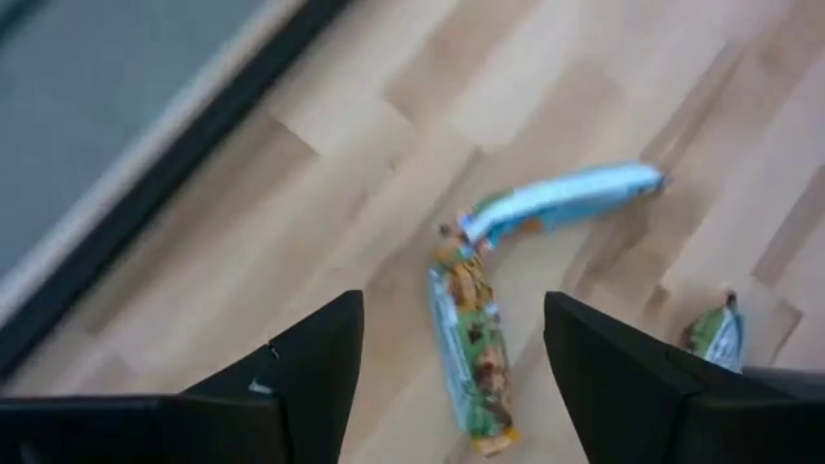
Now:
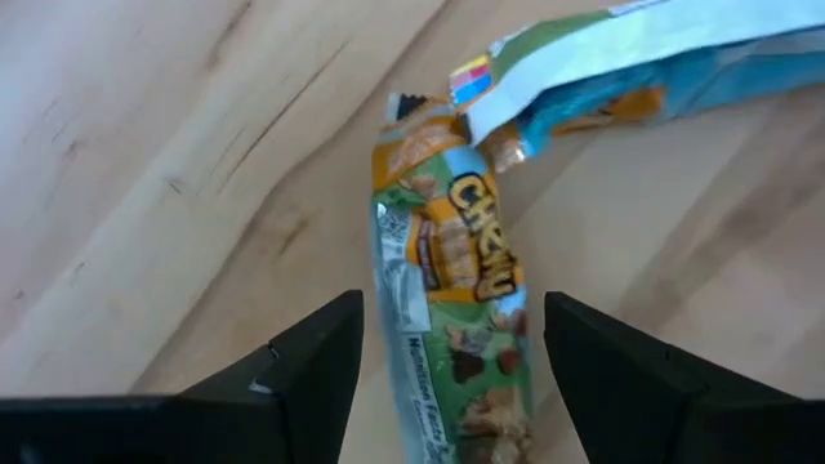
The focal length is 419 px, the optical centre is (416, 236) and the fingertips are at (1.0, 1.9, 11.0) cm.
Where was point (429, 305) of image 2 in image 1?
[456, 312]
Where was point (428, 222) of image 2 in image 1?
[455, 275]
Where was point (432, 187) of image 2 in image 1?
[456, 261]
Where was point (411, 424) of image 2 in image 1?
[451, 371]
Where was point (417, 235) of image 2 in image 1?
[450, 280]
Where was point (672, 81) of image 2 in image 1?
[542, 218]
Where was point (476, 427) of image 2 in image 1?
[482, 364]
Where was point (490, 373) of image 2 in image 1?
[486, 338]
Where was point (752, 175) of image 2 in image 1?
[591, 252]
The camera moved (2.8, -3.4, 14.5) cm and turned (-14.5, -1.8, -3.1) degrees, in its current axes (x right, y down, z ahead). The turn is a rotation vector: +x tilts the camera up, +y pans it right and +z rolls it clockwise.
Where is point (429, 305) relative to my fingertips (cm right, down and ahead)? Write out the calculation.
Match in image 1: (456, 312)
Lens distortion: small
With the camera's turn undone = (456, 312) rotated by (14.5, 1.8, 3.1) degrees = (467, 208)
Disparity in y = 208 - 305 = -97 px
Pixels from centre = 208 - 236 = -28 px
Depth = (focal length · move down - pixels from centre · move ahead) / disparity = (419 · (-3.4) - (-28) · 14.5) / (-97) = (-1424.6 - (-406)) / (-97) = -1018.6 / (-97) = 10.5 cm
Right of the camera = (x - centre x) · depth / focal length = (429 - 416) · 10.5 / 419 = 0.3 cm
Down from the camera = (y - centre y) · depth / focal length = (305 - 236) · 10.5 / 419 = 1.7 cm
From the fingertips = (right, down, depth) - fingertips = (0.3, 1.7, 10.5) - (1.0, 1.9, 11.0) = (-0.7, -0.2, -0.5) cm
Between the fingers? yes
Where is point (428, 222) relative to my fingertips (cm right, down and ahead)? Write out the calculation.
Match in image 1: (455, 275)
Lens distortion: small
With the camera's turn undone = (455, 275) rotated by (14.5, 1.8, 3.1) degrees = (469, 171)
Disparity in y = 171 - 222 = -51 px
Pixels from centre = 171 - 236 = -65 px
Depth = (focal length · move down - pixels from centre · move ahead) / disparity = (419 · (-3.4) - (-65) · 14.5) / (-51) = (-1424.6 - (-942.5)) / (-51) = -482.1 / (-51) = 9.5 cm
Right of the camera = (x - centre x) · depth / focal length = (428 - 416) · 9.5 / 419 = 0.3 cm
Down from the camera = (y - centre y) · depth / focal length = (222 - 236) · 9.5 / 419 = -0.3 cm
From the fingertips = (right, down, depth) - fingertips = (0.3, -0.3, 9.5) - (1.0, 1.9, 11.0) = (-0.7, -2.2, -1.5) cm
Between the fingers? no
